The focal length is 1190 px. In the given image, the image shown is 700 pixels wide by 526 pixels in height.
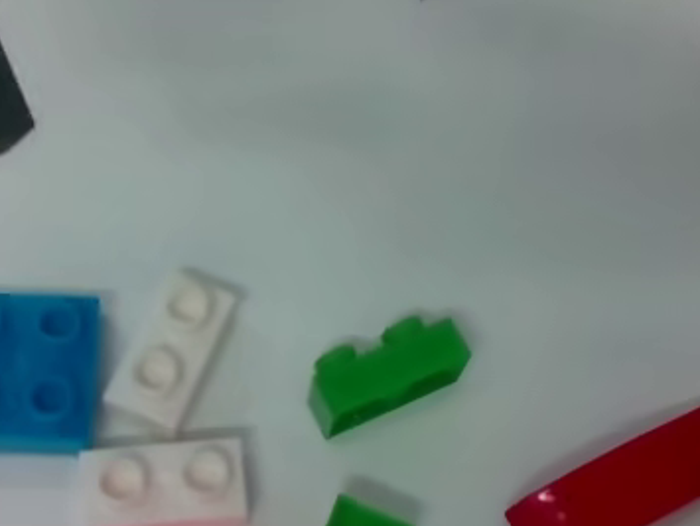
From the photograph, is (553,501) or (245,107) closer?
(553,501)

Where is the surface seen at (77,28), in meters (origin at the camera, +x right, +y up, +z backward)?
(-0.064, 0.055, -0.280)

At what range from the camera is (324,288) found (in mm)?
257

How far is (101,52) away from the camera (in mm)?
277

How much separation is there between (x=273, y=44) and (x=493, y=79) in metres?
0.053

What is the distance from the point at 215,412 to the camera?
9.55 inches

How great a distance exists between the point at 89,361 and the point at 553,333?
9.8 cm

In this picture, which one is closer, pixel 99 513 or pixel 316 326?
pixel 99 513

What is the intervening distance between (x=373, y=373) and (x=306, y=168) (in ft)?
0.186

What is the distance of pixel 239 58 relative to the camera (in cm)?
28.0

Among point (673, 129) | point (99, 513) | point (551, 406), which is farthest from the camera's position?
point (673, 129)

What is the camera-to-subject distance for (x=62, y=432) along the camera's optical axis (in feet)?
0.743

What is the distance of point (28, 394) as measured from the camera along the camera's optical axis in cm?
22.6

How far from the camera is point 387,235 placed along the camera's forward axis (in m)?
0.264

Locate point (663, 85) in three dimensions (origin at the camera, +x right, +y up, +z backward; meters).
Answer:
(0.073, 0.042, -0.288)

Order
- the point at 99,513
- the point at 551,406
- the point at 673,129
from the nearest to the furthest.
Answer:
the point at 99,513
the point at 551,406
the point at 673,129

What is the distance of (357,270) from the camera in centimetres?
26.0

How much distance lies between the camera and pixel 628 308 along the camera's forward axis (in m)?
0.262

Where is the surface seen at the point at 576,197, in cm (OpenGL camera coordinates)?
(5.1, 1.5, -27.3)

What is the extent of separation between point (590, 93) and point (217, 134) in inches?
3.47

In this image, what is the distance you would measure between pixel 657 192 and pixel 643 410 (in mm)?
53

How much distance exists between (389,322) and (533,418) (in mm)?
36

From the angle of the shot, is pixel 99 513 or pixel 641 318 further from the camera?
pixel 641 318
